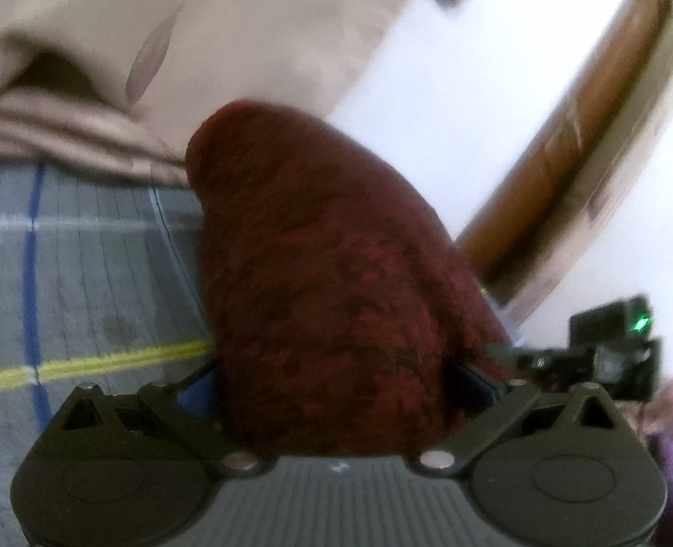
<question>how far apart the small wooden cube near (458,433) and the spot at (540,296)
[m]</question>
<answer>Not visible</answer>
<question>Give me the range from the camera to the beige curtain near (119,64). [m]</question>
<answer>~0.187 m</answer>
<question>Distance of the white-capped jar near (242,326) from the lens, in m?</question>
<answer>No white-capped jar in view</answer>
